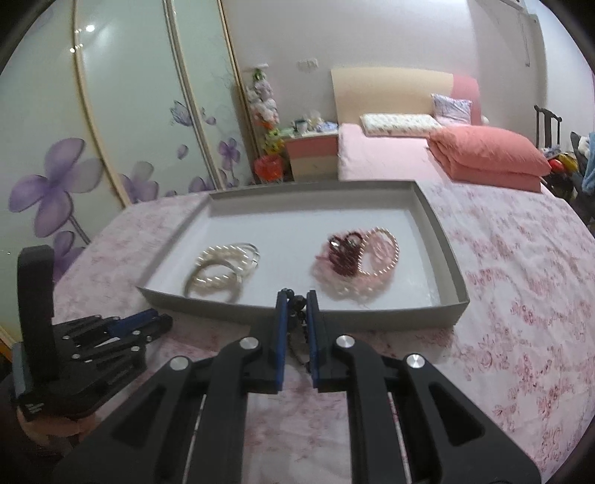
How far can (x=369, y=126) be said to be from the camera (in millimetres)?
1524

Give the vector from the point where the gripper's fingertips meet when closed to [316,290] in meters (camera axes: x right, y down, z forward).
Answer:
(0.018, 0.008, 0.084)

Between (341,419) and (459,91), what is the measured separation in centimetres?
246.5

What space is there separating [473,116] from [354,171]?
161.8 cm

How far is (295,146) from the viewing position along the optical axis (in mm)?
1858

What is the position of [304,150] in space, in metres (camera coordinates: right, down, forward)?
(0.072, -0.795, 1.863)

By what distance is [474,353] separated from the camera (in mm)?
126

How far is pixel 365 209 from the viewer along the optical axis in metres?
0.302

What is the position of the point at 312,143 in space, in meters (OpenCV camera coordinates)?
(0.140, -0.842, 1.804)

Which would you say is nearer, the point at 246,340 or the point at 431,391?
the point at 431,391

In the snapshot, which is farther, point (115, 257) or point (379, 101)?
point (379, 101)

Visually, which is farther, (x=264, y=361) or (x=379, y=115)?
(x=379, y=115)

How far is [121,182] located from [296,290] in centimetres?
107.0

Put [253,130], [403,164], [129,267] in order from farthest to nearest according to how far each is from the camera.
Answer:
[253,130] > [403,164] > [129,267]

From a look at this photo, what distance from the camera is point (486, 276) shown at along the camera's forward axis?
177mm

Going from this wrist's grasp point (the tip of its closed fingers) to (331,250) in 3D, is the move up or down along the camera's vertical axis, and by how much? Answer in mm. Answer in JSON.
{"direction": "up", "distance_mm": 29}

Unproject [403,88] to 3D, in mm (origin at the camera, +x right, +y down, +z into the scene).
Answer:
(953, -1376, 1530)

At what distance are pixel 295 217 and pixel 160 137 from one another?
120.9 centimetres

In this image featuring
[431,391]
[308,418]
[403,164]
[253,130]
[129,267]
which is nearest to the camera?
[431,391]

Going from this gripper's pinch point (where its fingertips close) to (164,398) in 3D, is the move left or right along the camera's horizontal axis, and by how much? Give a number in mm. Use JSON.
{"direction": "left", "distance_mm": 40}

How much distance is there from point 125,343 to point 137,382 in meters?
0.070

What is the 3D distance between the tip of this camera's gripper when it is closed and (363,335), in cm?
7.6

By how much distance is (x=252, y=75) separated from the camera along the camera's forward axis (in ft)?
5.476

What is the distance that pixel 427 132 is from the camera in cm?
137.7

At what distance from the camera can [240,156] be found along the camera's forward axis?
1939 mm

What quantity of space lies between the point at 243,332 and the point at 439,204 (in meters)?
0.306

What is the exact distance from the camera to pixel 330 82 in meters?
1.708
